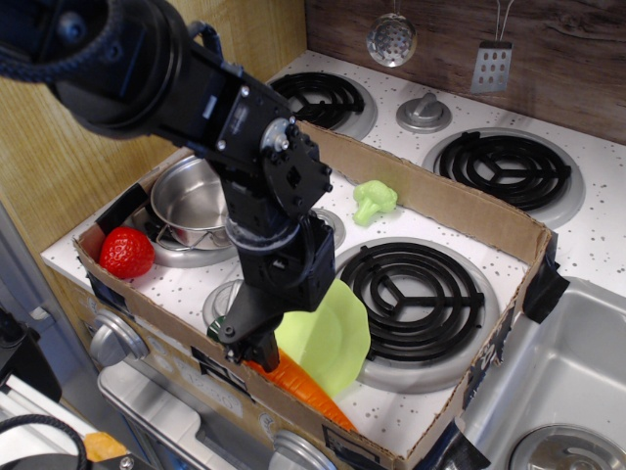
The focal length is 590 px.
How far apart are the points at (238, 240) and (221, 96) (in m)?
0.094
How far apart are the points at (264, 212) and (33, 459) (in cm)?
15.6
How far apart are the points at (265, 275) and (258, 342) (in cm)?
3.9
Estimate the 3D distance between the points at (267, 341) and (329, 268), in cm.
5.5
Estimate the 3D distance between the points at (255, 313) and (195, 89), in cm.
15.0
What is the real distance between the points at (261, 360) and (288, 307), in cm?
3.8
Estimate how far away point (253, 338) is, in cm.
33.4
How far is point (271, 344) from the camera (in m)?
0.344
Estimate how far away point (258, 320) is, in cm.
32.5
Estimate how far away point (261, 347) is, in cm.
33.2
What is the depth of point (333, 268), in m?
0.333
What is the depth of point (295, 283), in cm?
31.5
